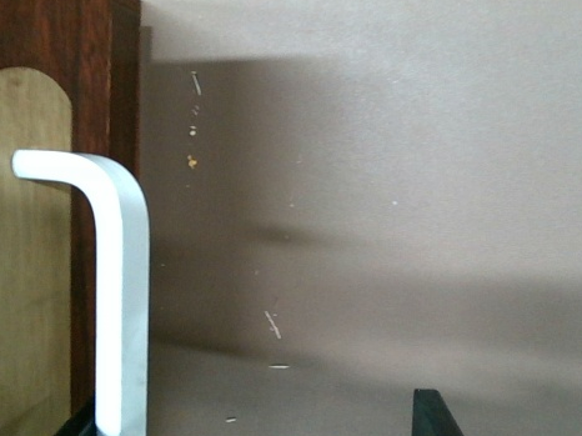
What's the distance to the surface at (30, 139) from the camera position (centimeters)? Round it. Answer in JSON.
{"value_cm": 15}
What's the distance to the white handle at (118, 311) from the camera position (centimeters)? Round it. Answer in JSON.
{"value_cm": 12}
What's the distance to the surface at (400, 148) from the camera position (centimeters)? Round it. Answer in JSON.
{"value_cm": 24}
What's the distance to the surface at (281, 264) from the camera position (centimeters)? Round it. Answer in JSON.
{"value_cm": 27}
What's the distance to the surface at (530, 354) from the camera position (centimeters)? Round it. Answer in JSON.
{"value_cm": 23}
